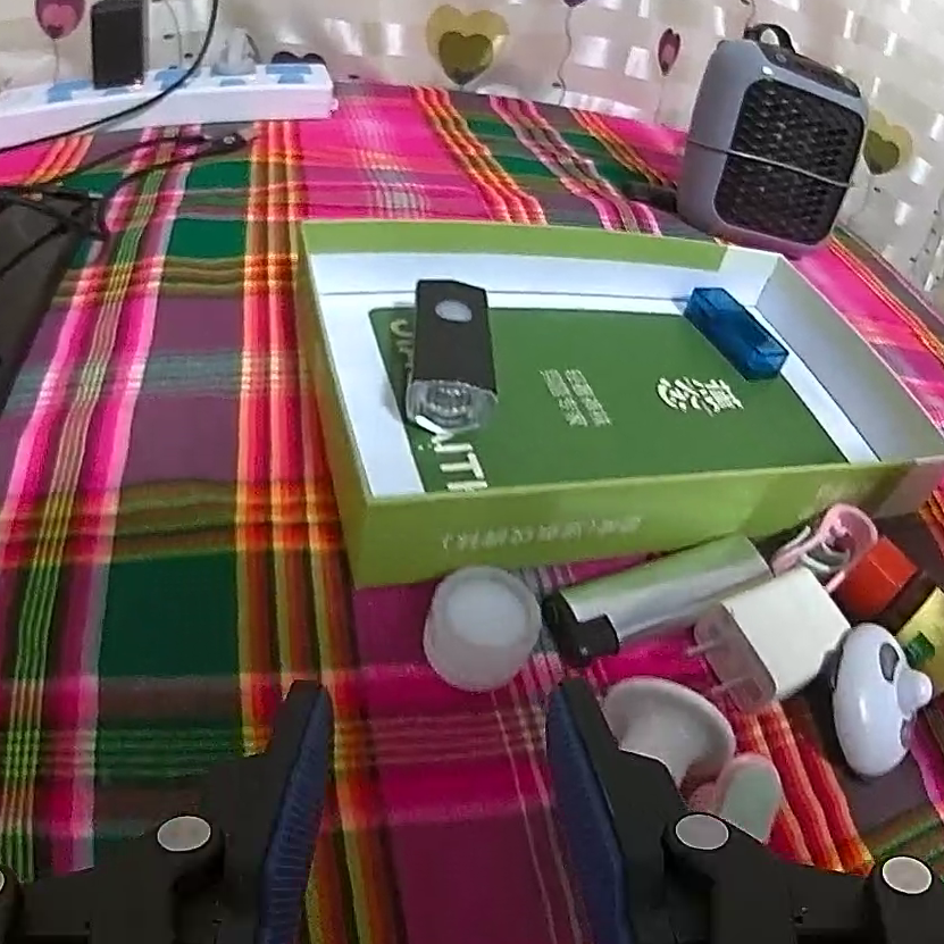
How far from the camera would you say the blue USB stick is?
Its depth is about 0.29 meters.
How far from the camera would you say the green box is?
Its depth is about 0.19 meters.
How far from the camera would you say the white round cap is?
Its depth is about 0.17 meters.
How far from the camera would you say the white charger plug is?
Its depth is about 0.17 meters.
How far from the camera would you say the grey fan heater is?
Its depth is about 0.33 meters.
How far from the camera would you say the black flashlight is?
Its depth is about 0.22 meters.
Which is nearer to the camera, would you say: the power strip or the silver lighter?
The nearer one is the silver lighter.
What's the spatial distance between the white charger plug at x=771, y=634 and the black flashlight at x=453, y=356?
Just about 0.13 meters.
